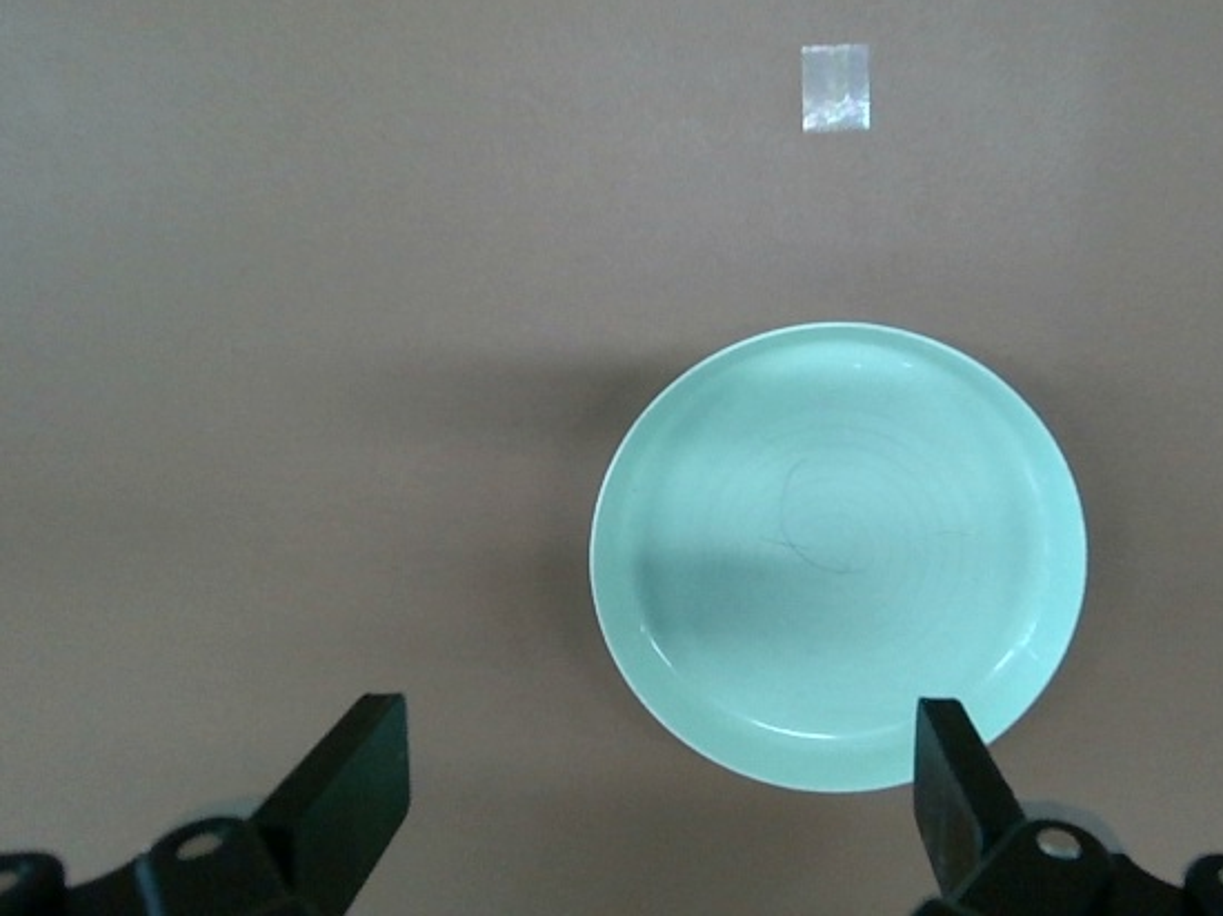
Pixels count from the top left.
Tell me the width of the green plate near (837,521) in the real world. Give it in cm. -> 18.1 cm
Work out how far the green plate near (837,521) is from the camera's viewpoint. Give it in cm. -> 33.1 cm
